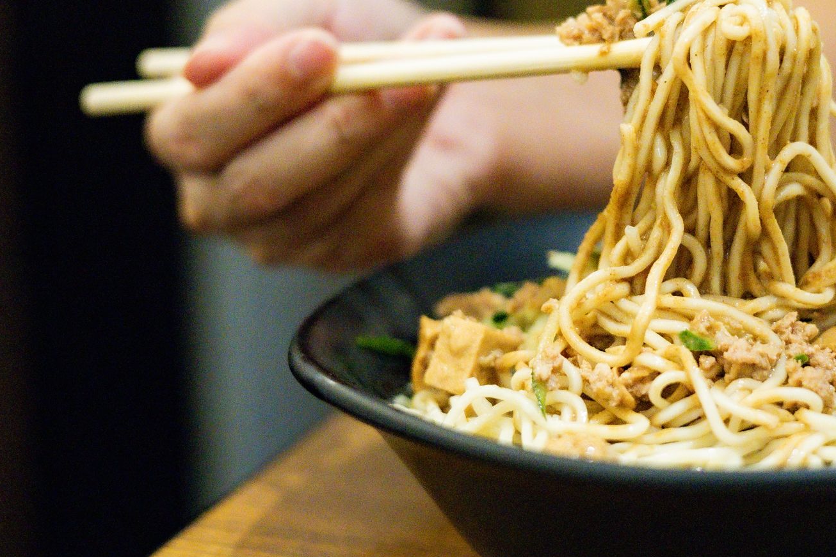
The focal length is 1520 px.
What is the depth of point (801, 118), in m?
0.393
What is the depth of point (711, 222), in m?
0.396
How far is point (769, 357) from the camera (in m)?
0.374
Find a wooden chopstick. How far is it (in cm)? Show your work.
Pixel: (397, 73)
Endpoints: (79, 101), (645, 50)
Span in the image = √((645 − 79)² + (101 − 50)²) = 568 px
Physical span ≈ 15.8 cm
Depth = focal length × physical span / span in the image = 1520 × 15.8 / 568 = 42.3 cm
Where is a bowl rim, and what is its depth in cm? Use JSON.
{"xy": [760, 480], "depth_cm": 30.4}
